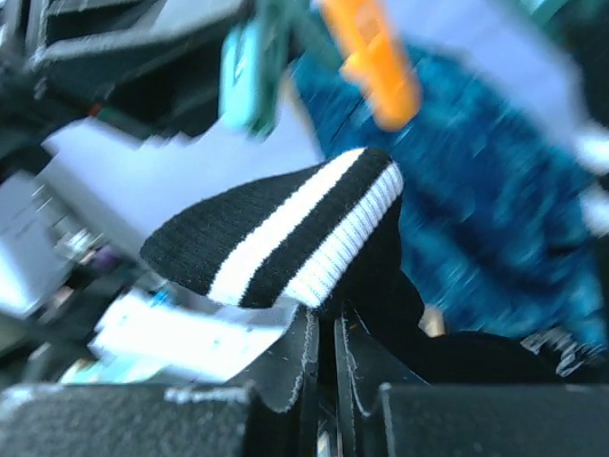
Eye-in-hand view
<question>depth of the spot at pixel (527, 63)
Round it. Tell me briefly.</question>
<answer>In this image, the depth of the spot at pixel (527, 63) is roughly 55 centimetres.</answer>
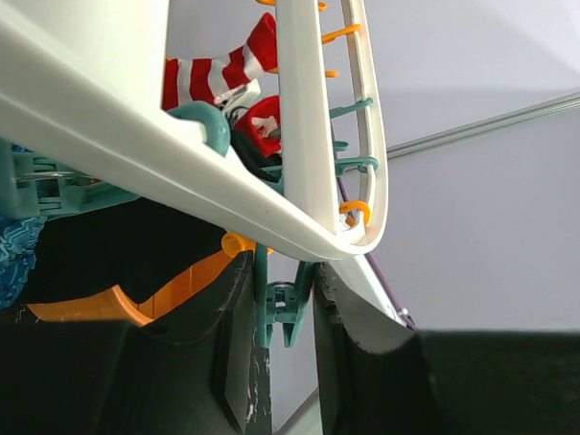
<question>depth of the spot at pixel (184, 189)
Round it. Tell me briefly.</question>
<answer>In this image, the depth of the spot at pixel (184, 189) is roughly 8 centimetres.</answer>
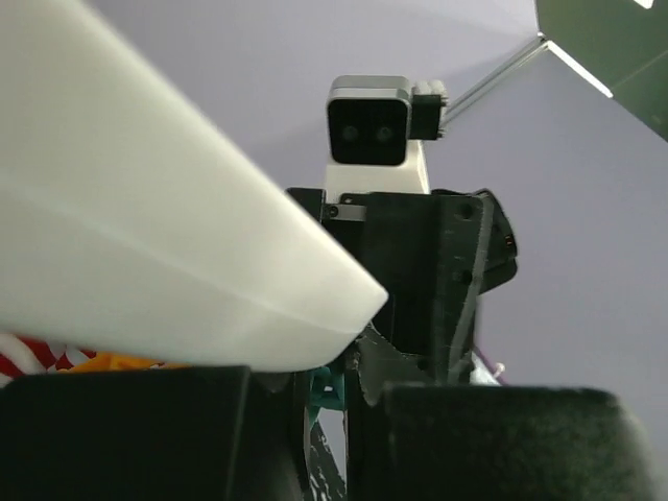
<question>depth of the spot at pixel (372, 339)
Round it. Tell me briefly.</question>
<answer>In this image, the depth of the spot at pixel (372, 339) is roughly 10 centimetres.</answer>
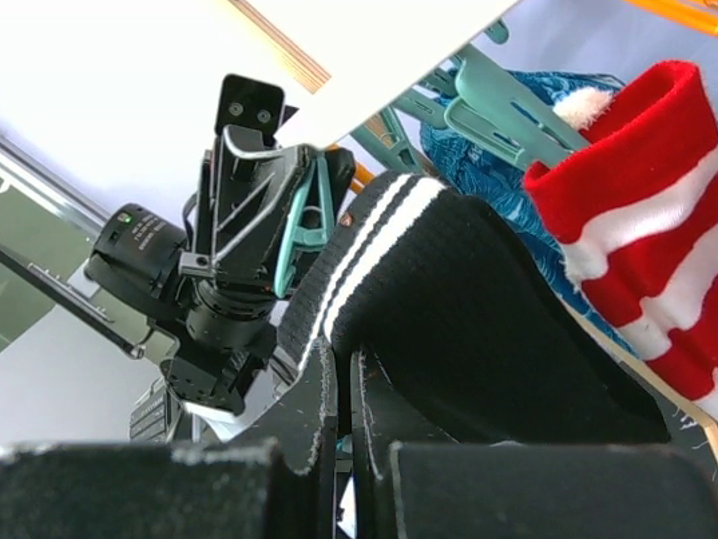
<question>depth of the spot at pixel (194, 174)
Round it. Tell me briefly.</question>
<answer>In this image, the depth of the spot at pixel (194, 174) is roughly 64 centimetres.</answer>
